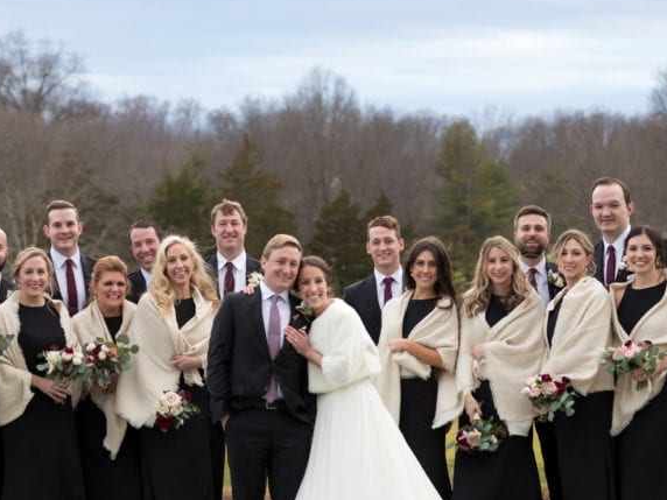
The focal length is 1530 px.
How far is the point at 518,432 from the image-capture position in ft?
33.9

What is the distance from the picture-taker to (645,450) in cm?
1015

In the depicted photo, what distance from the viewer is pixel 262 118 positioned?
260ft

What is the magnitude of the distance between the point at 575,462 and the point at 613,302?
43.4 inches

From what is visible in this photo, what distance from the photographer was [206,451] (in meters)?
10.6

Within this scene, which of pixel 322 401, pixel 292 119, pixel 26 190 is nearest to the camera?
pixel 322 401

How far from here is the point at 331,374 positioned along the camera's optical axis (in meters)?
9.70

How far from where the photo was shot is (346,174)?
76.6m

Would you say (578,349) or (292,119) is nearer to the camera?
(578,349)

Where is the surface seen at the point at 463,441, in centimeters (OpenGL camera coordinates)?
(88, -130, -1041)

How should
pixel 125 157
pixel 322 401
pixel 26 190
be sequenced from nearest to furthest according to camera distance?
1. pixel 322 401
2. pixel 26 190
3. pixel 125 157

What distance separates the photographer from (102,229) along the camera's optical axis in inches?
1958

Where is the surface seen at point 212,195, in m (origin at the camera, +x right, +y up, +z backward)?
(-4.43, 2.01, -56.09)

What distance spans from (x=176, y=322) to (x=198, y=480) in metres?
1.11

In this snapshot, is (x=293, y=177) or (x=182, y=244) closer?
(x=182, y=244)

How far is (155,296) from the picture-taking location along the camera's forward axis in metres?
10.5

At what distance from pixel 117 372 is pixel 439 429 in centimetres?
226

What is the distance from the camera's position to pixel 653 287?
10.3 metres

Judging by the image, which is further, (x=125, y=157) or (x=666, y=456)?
(x=125, y=157)

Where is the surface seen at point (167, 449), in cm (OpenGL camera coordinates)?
(-114, -137, -1046)

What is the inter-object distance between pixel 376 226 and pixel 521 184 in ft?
208

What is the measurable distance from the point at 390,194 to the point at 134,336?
218 ft

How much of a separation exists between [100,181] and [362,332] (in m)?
45.5
